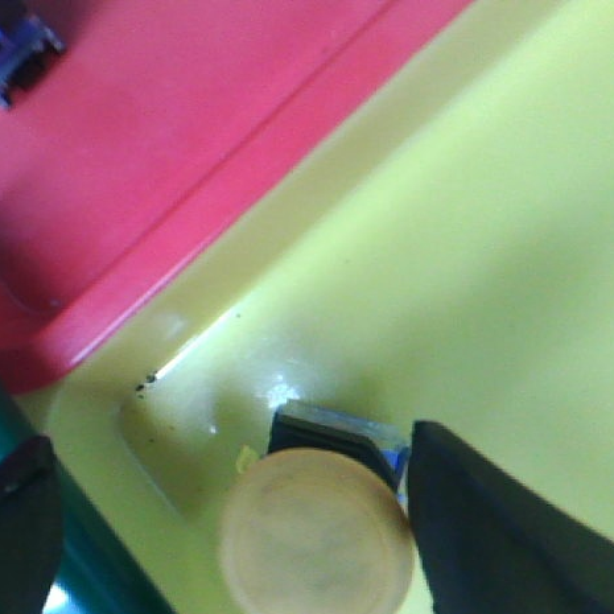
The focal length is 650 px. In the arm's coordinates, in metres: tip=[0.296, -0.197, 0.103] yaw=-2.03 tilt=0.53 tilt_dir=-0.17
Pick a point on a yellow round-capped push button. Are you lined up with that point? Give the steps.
Yellow round-capped push button: at (317, 539)
Spot straight below the gripper: (243, 479)
Error right in the picture: about 0.013 m
Error up in the picture: about -0.010 m
Picture right, in the arm's axes = (cos(yaw), sin(yaw)) = (cos(-2.03), sin(-2.03)) = (-0.443, -0.896)
Picture up, in the arm's axes = (-sin(yaw), cos(yaw)) = (0.896, -0.443)
Move = error right * picture right + error up * picture up = 0.013 * (-0.443, -0.896) + (-0.010) * (0.896, -0.443) = (-0.015, -0.007) m
Target = tip + move = (0.296, -0.197) + (-0.015, -0.007) = (0.281, -0.204) m
Distance to move = sqrt((-0.015)^2 + (-0.007)^2) = 0.017 m
Lined up (within 0.02 m)? 0.017 < 0.02, so yes
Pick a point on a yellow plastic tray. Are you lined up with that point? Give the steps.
Yellow plastic tray: at (507, 251)
Spot straight below the gripper: (243, 479)
Error right in the picture: about 0.067 m
Error up in the picture: about 0.056 m
Picture right, in the arm's axes = (cos(yaw), sin(yaw)) = (cos(-2.03), sin(-2.03)) = (-0.443, -0.896)
Picture up, in the arm's axes = (-sin(yaw), cos(yaw)) = (0.896, -0.443)
Move = error right * picture right + error up * picture up = 0.067 * (-0.443, -0.896) + 0.056 * (0.896, -0.443) = (0.020, -0.085) m
Target = tip + move = (0.296, -0.197) + (0.020, -0.085) = (0.316, -0.282) m
Distance to move = sqrt(0.020^2 + (-0.085)^2) = 0.087 m
Lined up (within 0.02 m)? 0.087 >= 0.02, so no
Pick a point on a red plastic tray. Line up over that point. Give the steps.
Red plastic tray: at (190, 145)
Spot straight below the gripper: (243, 479)
Error right in the picture: about -0.026 m
Error up in the picture: about 0.094 m
Picture right, in the arm's axes = (cos(yaw), sin(yaw)) = (cos(-2.03), sin(-2.03)) = (-0.443, -0.896)
Picture up, in the arm's axes = (-sin(yaw), cos(yaw)) = (0.896, -0.443)
Move = error right * picture right + error up * picture up = -0.026 * (-0.443, -0.896) + 0.094 * (0.896, -0.443) = (0.096, -0.018) m
Target = tip + move = (0.296, -0.197) + (0.096, -0.018) = (0.392, -0.215) m
Distance to move = sqrt(0.096^2 + (-0.018)^2) = 0.098 m
Lined up to begin with (within 0.02 m)? 0.098 >= 0.02, so no
